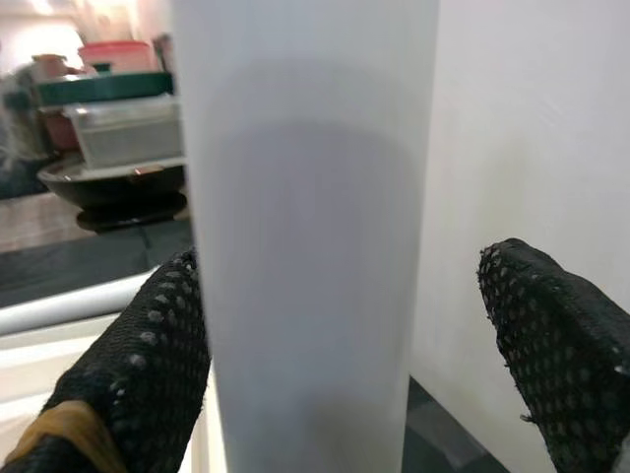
Measure how much further back point (617, 168) is relative to point (208, 301). -> about 6 inches
How far away from the viewer does point (419, 428) sit? -> about 11 inches
So how far away from us is point (239, 411) in this picture? -> about 3 inches
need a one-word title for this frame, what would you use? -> Cylinder
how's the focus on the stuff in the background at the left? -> The background items on the left are soft and blurry.
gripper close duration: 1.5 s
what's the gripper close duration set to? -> 1.5 s
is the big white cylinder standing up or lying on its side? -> standing upright
